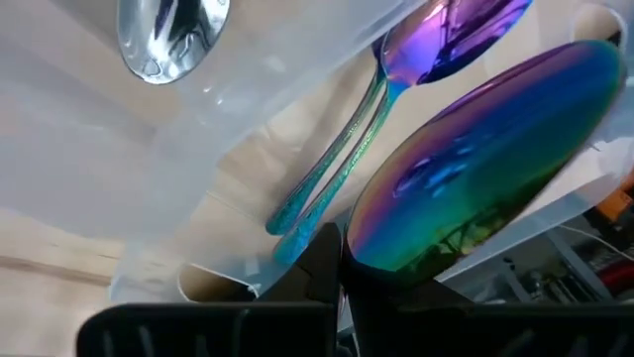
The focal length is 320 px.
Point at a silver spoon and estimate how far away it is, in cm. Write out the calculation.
Position in the image: (168, 29)
Edge pixels: (119, 42), (215, 42)
Apparent size = 215 − 119 = 96 px
Physical size ≈ 3.3 cm
Depth = focal length × physical size ÷ apparent size = 320 × 3.3 ÷ 96 = 11.0 cm
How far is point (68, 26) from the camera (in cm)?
11.7
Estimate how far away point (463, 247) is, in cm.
6.2
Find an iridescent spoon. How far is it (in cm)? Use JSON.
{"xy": [450, 31], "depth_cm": 10.8}
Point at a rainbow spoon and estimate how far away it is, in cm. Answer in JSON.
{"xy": [461, 178], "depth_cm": 6.2}
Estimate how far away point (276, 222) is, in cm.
22.4
